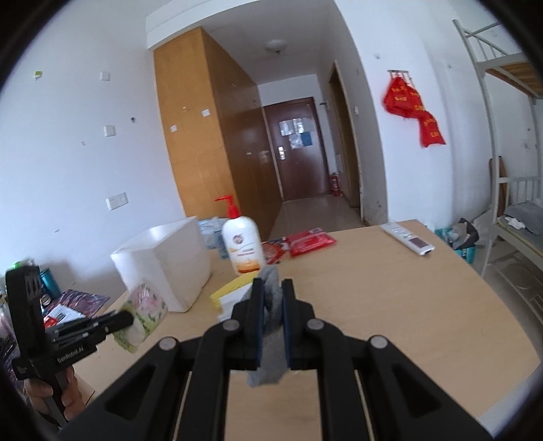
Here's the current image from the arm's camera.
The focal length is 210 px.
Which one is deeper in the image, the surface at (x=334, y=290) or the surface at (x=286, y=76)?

The surface at (x=286, y=76).

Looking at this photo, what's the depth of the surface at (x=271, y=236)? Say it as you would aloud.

One hundred six inches.

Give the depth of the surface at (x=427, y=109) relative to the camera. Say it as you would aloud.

Forty-three inches.

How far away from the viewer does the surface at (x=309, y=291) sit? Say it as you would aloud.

Fifteen inches.

